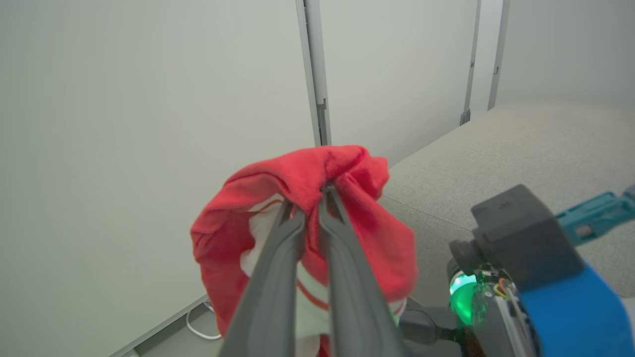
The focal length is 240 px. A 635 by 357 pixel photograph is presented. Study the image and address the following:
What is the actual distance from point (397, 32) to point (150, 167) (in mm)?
916

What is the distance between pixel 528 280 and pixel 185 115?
60.8 centimetres

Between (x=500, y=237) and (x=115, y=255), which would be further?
(x=115, y=255)

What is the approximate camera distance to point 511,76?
121.9 centimetres

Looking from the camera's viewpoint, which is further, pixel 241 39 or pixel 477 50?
pixel 477 50

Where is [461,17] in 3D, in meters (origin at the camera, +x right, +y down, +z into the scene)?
(0.705, -0.757, 1.156)

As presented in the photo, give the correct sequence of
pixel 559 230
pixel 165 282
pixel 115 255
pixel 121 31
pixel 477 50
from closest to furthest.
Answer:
1. pixel 559 230
2. pixel 121 31
3. pixel 115 255
4. pixel 165 282
5. pixel 477 50

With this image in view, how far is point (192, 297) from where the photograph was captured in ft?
2.223

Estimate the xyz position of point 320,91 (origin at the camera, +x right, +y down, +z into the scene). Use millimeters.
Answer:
(8, -248, 753)

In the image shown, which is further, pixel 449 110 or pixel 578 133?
pixel 449 110

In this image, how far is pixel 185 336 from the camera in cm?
63.8

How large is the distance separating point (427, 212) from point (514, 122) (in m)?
0.542

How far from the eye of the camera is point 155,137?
0.511m

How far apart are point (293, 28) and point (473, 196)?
589 mm

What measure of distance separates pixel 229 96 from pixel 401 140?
31.85 inches

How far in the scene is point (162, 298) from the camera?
62.2 cm

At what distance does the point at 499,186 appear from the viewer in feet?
1.534

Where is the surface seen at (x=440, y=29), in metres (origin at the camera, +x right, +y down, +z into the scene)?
(0.553, -0.638, 1.069)

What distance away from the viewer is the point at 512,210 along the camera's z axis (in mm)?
99

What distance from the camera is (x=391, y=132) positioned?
105.9cm

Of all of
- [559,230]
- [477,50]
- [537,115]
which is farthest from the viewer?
[477,50]

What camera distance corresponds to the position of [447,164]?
0.576m

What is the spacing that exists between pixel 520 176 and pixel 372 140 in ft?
1.836
